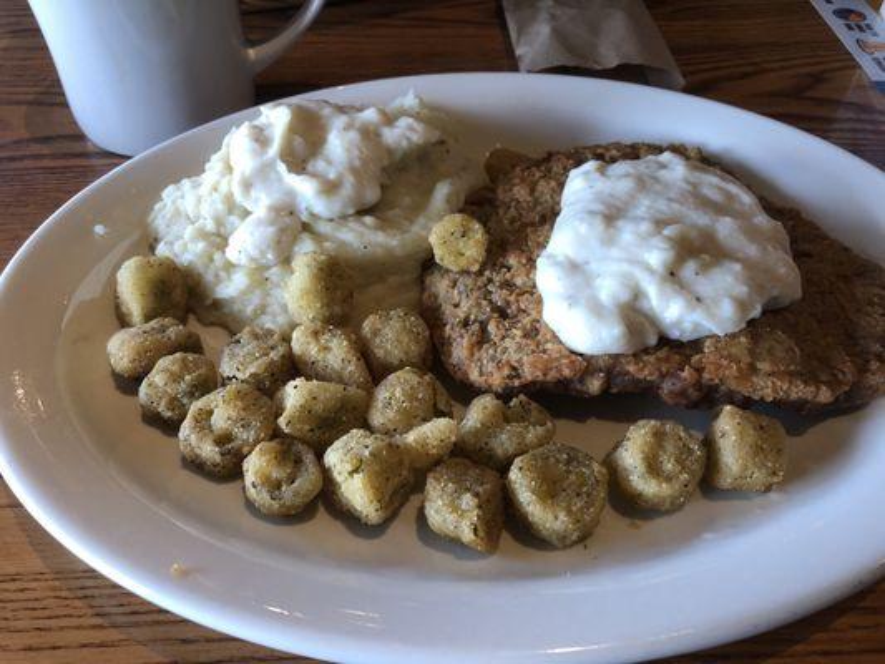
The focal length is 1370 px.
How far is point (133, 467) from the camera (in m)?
0.403
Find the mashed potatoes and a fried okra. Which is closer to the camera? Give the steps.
Mashed potatoes: at (312, 205), depth ≈ 45.0 cm
Fried okra: at (558, 493), depth ≈ 37.9 cm
Depths: 37.9 < 45.0
Answer: fried okra
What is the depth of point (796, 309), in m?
0.426
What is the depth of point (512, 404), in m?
0.409
